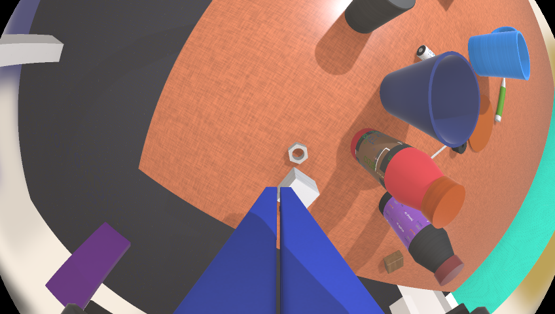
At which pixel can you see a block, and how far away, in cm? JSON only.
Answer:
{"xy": [300, 186], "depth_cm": 18.2}

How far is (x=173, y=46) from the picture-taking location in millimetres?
814

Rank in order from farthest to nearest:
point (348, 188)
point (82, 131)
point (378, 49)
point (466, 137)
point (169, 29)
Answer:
point (82, 131), point (169, 29), point (348, 188), point (378, 49), point (466, 137)

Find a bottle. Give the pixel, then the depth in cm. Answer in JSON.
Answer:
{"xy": [409, 176], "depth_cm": 10.0}

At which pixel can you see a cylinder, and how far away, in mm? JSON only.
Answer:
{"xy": [374, 13], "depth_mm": 109}

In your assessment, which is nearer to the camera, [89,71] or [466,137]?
[466,137]

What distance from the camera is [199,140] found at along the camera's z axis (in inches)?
7.91

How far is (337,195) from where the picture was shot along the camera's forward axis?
22.1cm

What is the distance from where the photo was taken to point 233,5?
0.498ft

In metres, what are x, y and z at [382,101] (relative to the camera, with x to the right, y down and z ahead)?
(0.116, -0.061, 0.179)

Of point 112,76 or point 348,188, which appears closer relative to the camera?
point 348,188

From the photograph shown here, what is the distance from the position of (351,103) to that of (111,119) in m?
1.481

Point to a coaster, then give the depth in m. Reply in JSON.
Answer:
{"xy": [482, 125], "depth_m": 0.178}

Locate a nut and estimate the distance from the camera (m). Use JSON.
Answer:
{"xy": [298, 158], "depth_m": 0.200}

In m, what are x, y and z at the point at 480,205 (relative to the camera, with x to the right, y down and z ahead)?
(0.463, 0.110, 0.235)

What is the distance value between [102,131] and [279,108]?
5.074 feet

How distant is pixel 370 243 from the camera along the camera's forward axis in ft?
0.818

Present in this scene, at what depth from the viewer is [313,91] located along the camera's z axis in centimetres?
18.3

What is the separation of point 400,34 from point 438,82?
75 mm

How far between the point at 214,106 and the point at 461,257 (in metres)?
0.692

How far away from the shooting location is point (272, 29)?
0.530ft

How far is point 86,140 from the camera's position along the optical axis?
994 mm

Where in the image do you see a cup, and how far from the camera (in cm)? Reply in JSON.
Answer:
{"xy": [446, 97], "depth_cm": 12.7}
